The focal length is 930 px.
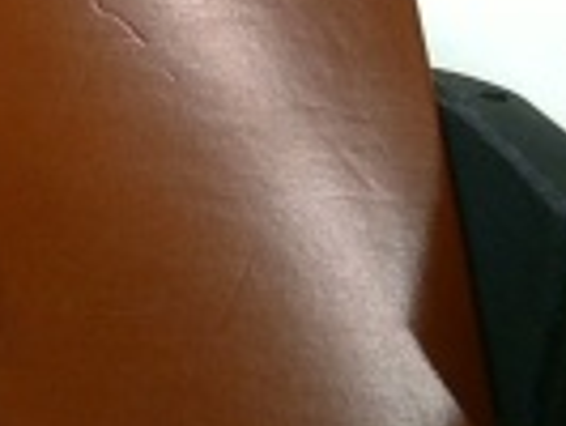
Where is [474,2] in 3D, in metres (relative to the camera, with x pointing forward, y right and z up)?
(0.300, 0.058, 0.066)

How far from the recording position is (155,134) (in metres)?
0.082

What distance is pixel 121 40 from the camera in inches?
3.32

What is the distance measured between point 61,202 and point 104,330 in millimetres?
11

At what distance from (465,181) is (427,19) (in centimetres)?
22.0

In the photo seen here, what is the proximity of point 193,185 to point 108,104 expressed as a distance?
0.035 ft

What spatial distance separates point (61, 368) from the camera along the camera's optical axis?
7.3 centimetres

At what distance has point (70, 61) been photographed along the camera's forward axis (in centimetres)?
8.2

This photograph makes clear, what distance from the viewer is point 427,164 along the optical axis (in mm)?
87

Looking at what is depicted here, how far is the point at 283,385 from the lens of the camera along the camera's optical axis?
7.7cm

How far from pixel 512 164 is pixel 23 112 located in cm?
4.1

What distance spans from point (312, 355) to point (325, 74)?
0.026 metres

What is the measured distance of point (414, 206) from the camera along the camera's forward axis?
3.34 inches

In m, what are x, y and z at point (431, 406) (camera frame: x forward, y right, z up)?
(0.079, 0.011, -0.015)

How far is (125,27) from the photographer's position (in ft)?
0.279

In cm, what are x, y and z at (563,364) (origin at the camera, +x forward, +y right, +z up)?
(7.6, 2.0, -1.1)

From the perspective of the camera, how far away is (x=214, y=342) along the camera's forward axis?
0.251 feet
